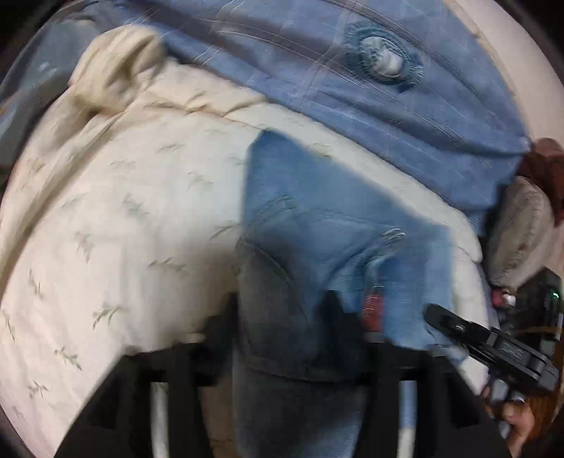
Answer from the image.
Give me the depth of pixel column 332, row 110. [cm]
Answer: 26.8 cm.
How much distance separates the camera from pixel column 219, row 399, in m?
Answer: 0.100 m.
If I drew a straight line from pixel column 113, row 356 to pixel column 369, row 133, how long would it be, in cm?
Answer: 39.2 cm.
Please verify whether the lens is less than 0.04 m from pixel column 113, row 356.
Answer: No.
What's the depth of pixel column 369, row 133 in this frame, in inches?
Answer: 11.4 in.
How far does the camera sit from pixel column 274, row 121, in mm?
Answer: 238 mm.
